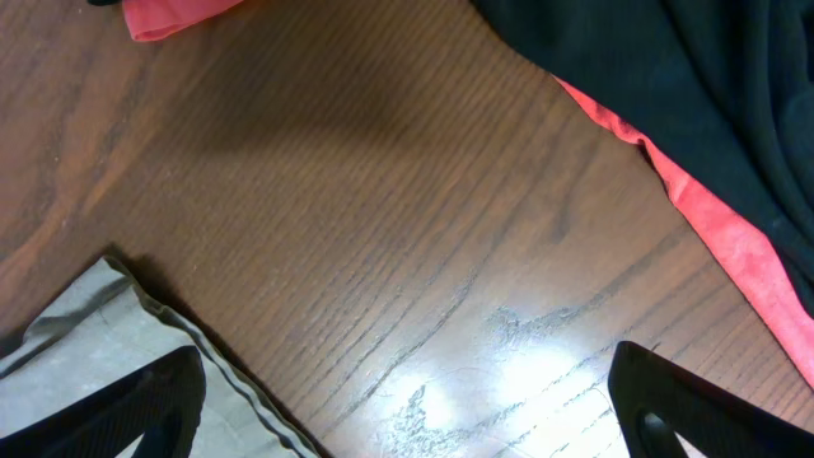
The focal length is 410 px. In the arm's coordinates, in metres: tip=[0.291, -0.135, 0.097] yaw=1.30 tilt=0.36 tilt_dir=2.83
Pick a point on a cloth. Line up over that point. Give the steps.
Cloth: at (106, 330)
Where the gripper would land: (401, 283)
Gap right in the picture ≈ -0.147 m
Gap up in the picture ≈ -0.024 m
Picture right, in the arm's axes = (cos(yaw), sin(yaw)) = (cos(1.30), sin(1.30)) = (0.267, 0.964)
Picture up, in the arm's axes = (-sin(yaw), cos(yaw)) = (-0.964, 0.267)
Move = gap right × picture right + gap up × picture up = -0.147 × (0.267, 0.964) + (-0.024) × (-0.964, 0.267) = (-0.016, -0.148) m
New position = tip + move = (0.291, -0.135) + (-0.016, -0.148) = (0.275, -0.283) m
Length of the move = √((-0.016)² + (-0.148)²) = 0.149 m
Lined up to begin with (within 0.02 m)? 0.149 ≥ 0.02, so no
